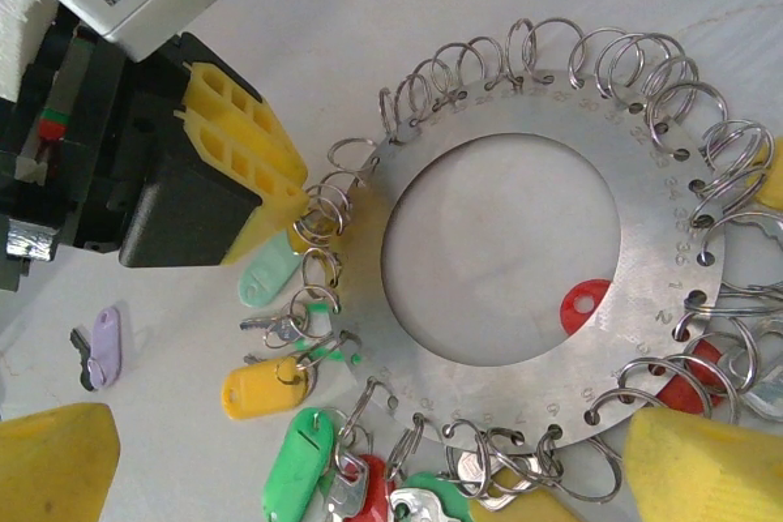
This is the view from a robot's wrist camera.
(1) If the gripper were to line up with the yellow-tag key @ (270, 386), would it shift left or right?
Solution: Left.
(2) Please estimate how far the yellow-tag key @ (270, 386) lies ahead of the gripper tips along its pointing axis.
Solution: About 9.7cm.
